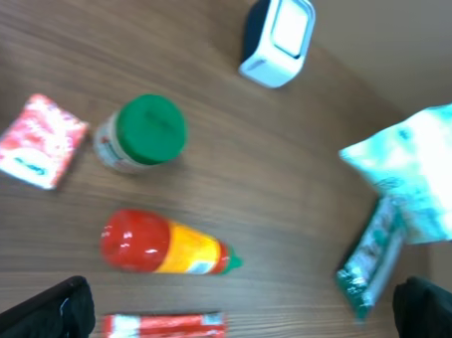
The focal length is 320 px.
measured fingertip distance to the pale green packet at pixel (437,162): 13.7 centimetres
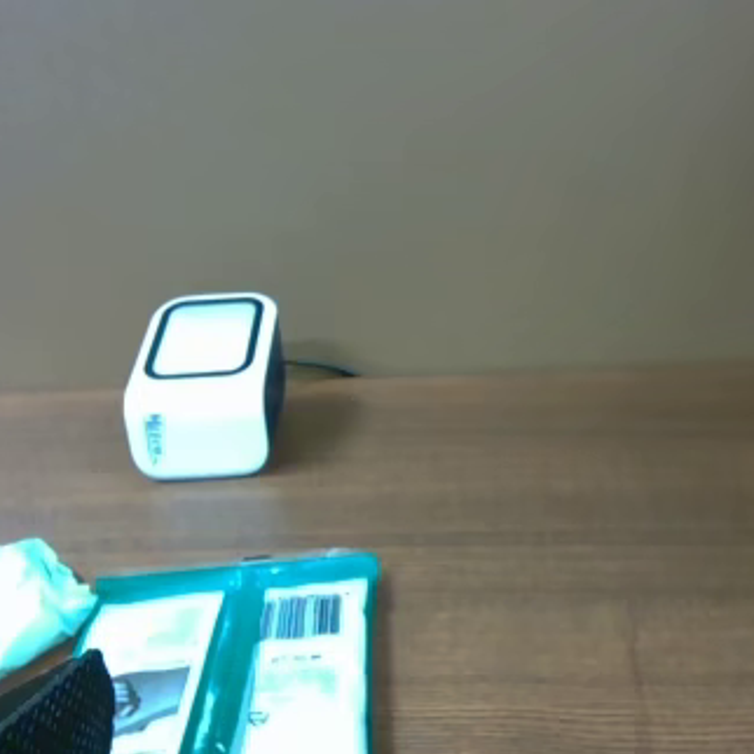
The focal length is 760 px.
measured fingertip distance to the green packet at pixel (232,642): 26.8 centimetres
